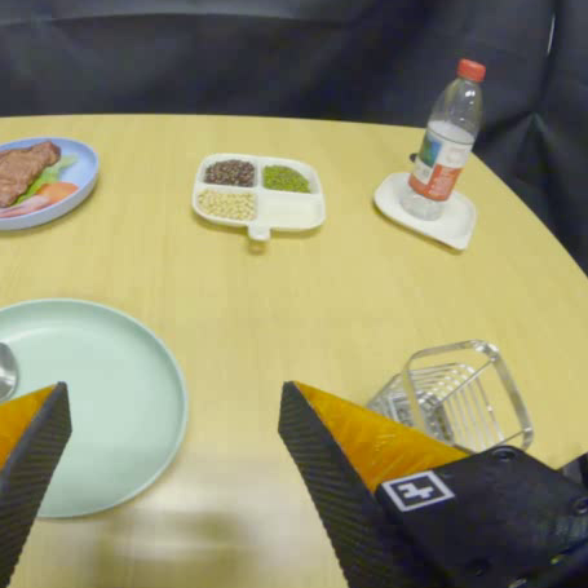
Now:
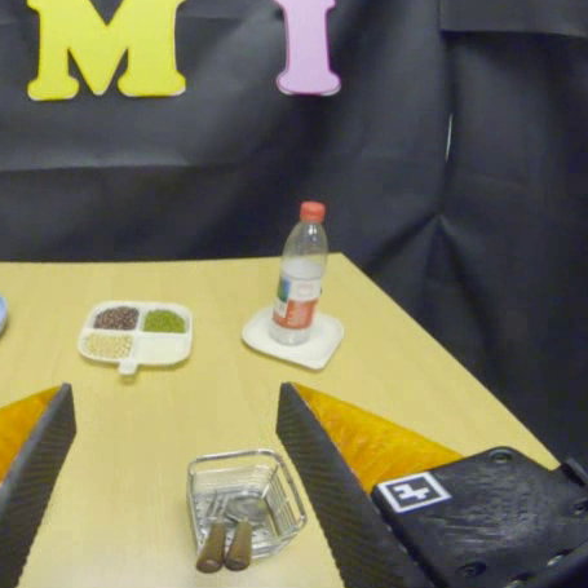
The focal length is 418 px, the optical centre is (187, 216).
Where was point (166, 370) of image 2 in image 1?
[299, 237]
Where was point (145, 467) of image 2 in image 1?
[295, 356]
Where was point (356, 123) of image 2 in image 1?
[463, 8]
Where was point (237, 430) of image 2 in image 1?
[389, 311]
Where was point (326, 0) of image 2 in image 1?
out of view
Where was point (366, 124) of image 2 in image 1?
[473, 11]
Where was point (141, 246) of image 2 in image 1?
[235, 107]
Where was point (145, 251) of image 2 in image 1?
[238, 113]
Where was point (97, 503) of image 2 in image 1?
[242, 408]
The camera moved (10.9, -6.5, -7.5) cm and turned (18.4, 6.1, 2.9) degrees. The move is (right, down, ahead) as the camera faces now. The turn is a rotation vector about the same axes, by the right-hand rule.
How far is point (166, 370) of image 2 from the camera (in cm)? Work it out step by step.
Match in image 1: (299, 237)
Lens distortion: too large to triangulate
Depth ≈ 50.6 cm
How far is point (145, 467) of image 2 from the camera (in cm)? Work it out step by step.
Match in image 1: (295, 356)
Lens distortion: too large to triangulate
Depth ≈ 34.4 cm
